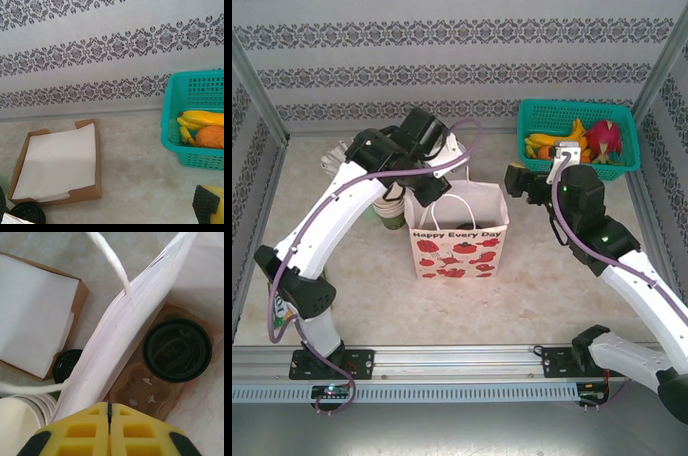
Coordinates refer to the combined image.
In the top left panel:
What's the fingertip-to-target distance if the target is the basket seen at [210, 162]? A rough figure will do. Use a full sentence. Answer: The straight-line distance between the gripper tips and the basket seen at [210, 162] is 0.37m.
